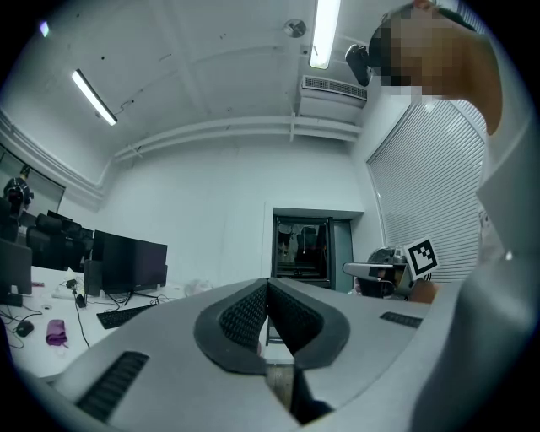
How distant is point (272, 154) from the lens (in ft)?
5.799

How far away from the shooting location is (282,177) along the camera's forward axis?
5.350 feet

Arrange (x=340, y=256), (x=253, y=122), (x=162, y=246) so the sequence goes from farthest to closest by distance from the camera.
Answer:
1. (x=340, y=256)
2. (x=253, y=122)
3. (x=162, y=246)

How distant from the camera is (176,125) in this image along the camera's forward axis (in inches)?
74.42

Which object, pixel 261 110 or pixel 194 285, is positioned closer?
pixel 194 285

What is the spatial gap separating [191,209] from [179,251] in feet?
1.894

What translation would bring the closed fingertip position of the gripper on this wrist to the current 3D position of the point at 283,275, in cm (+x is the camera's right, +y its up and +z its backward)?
(19.4, -69.3, -140.9)

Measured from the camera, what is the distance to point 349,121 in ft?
4.702

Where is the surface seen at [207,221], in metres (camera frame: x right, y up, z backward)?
(-0.757, -0.062, -1.501)

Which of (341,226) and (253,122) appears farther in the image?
(341,226)

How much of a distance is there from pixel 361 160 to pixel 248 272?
79.05 inches

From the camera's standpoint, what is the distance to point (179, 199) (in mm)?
1637

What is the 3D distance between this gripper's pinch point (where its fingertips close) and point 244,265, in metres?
1.323

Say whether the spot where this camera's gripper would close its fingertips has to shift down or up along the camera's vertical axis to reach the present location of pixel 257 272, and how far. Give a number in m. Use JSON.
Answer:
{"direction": "down", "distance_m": 0.545}

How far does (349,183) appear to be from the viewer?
1.556 m

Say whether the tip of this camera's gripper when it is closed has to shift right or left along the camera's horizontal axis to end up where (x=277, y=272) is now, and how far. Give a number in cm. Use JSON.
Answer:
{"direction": "right", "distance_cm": 10.9}

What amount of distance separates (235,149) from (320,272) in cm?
216.8

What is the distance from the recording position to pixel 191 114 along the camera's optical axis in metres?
1.728

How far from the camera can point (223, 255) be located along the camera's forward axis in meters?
1.363

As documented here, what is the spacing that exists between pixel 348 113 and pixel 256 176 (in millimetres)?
1625

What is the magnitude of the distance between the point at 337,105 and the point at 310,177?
1.101 m

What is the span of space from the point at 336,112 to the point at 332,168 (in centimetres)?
81.3

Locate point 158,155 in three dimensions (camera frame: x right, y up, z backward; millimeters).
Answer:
(-2304, 1282, -2035)

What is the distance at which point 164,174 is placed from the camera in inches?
72.26

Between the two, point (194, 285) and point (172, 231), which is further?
point (172, 231)

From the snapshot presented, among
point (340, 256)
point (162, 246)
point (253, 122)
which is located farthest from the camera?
point (340, 256)

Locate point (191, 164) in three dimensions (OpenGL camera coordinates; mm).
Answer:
(-1249, 864, -1832)
